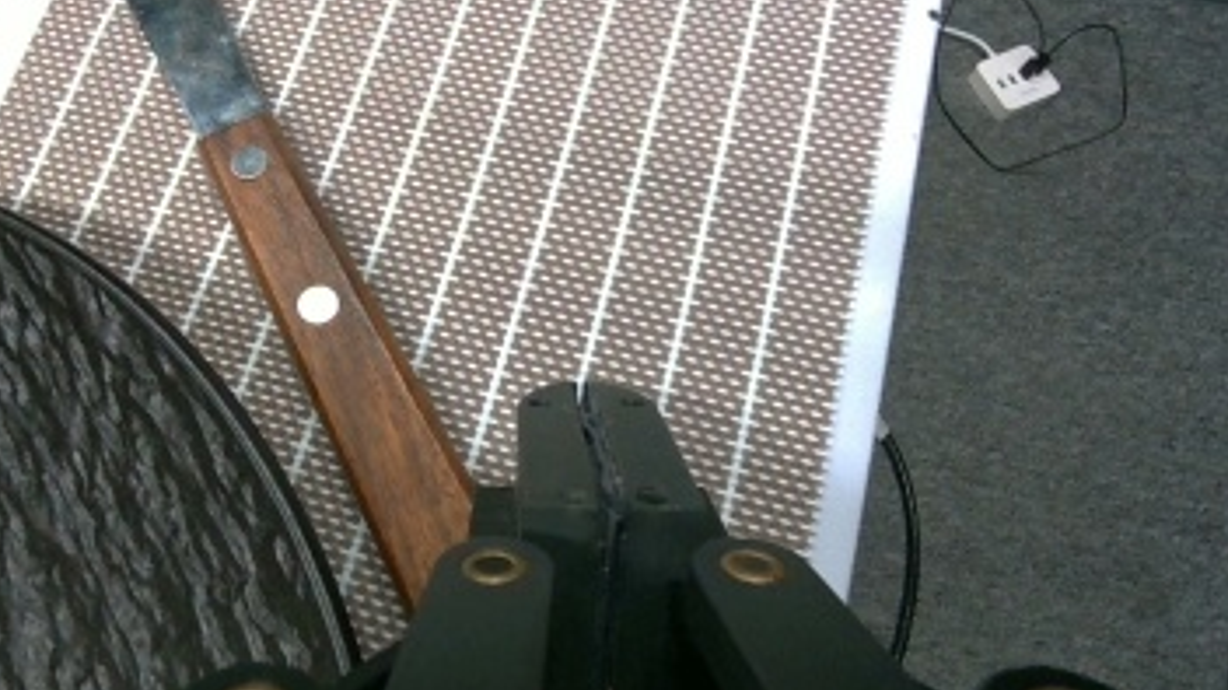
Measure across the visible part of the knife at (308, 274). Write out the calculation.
Actual size ≈ 1.4 cm
Opposite edges: (262, 296), (348, 256)
Apparent size = √((348 − 262)² + (296 − 256)²) = 95 px
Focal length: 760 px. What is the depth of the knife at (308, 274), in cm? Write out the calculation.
Distance from the camera = focal length × actual size ÷ apparent size = 760 × 1.4 ÷ 95 = 11.2 cm
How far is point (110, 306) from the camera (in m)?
0.101
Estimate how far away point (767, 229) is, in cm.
12.4
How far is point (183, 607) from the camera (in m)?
0.092
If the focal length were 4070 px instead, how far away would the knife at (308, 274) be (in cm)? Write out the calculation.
Distance from the camera = focal length × actual size ÷ apparent size = 4070 × 1.4 ÷ 95 = 60.0 cm
